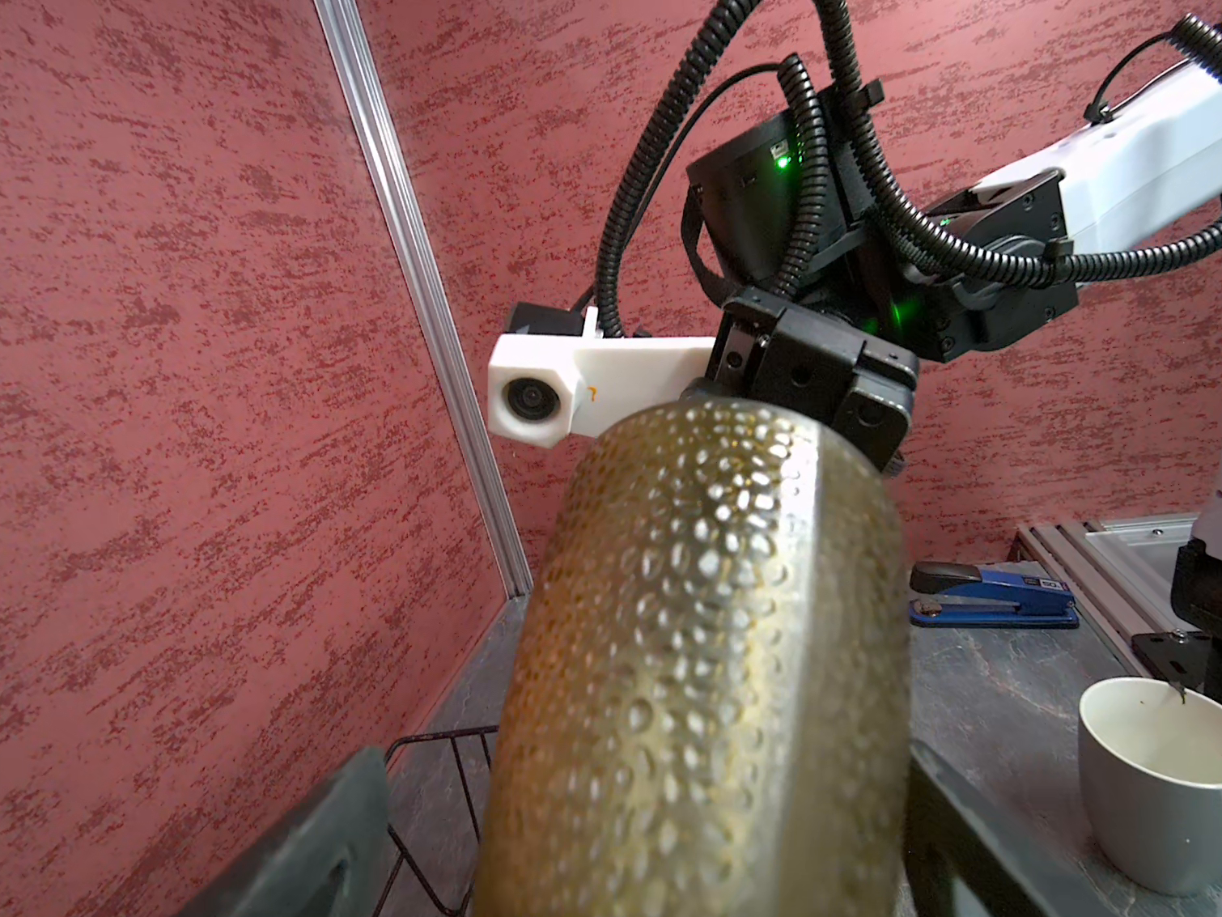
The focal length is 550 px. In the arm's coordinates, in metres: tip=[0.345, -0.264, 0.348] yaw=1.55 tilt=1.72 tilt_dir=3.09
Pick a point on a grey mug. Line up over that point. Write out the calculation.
Grey mug: at (1185, 832)
Where the gripper would land: (638, 770)
Offset right in the picture: about 0.257 m
Offset up in the picture: about 0.164 m (measured in the arm's xy plane; from this camera angle, the point appears below the landing spot)
Picture right, in the arm's axes = (cos(yaw), sin(yaw)) = (cos(1.55), sin(1.55)) = (0.021, 1.000)
Picture up, in the arm's axes = (-sin(yaw), cos(yaw)) = (-1.000, 0.021)
Move = offset right * picture right + offset up * picture up = 0.257 * (0.021, 1.000) + 0.164 * (-1.000, 0.021) = (-0.159, 0.260) m
Target = tip + move = (0.345, -0.264) + (-0.159, 0.260) = (0.186, -0.004) m
Distance to move = sqrt((-0.159)^2 + 0.260^2) = 0.305 m
Lined up already (within 0.02 m)? 0.305 >= 0.02, so no
